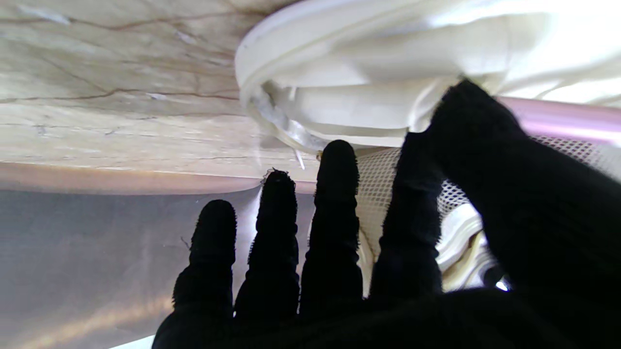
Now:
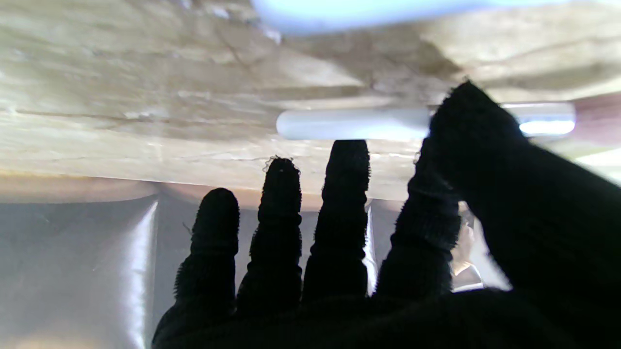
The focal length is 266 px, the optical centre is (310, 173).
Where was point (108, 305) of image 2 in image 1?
out of view
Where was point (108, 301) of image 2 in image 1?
out of view
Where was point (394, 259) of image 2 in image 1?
on the gripper
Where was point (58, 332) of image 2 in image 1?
out of view
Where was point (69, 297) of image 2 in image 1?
out of view
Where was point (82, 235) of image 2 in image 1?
out of view
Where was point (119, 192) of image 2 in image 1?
out of view
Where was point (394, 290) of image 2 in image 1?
on the gripper
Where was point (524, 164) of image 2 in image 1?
on the gripper
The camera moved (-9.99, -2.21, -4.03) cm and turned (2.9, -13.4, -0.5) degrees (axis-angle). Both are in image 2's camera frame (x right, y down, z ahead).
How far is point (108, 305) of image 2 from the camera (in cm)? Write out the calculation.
Match in image 1: out of view, so can't triangulate
Depth by eye ≈ 31.1 cm
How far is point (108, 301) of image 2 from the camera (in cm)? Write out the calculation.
Match in image 1: out of view, so can't triangulate
Depth by eye ≈ 31.2 cm
